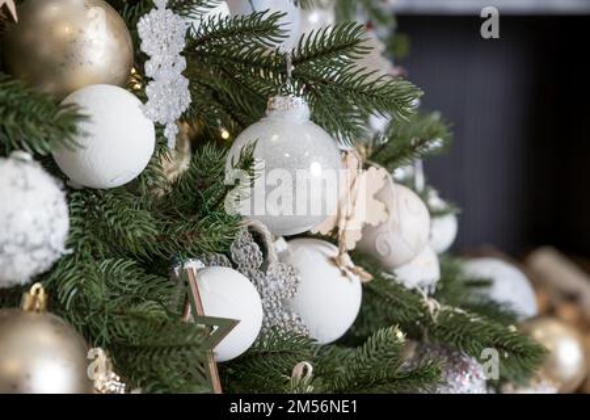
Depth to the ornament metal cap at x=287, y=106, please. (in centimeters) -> The ornament metal cap at x=287, y=106 sits about 89.2 cm away.
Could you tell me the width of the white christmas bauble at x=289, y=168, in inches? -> Around 3.0 in, I'd say.
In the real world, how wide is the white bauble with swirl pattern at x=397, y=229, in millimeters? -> Best guess: 68 mm.
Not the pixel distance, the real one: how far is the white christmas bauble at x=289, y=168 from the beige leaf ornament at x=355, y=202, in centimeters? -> Around 12.9 cm.
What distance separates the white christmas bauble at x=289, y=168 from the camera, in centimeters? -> Its depth is about 87.5 cm.
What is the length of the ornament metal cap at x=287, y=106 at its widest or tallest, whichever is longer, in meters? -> 0.029 m, roughly.
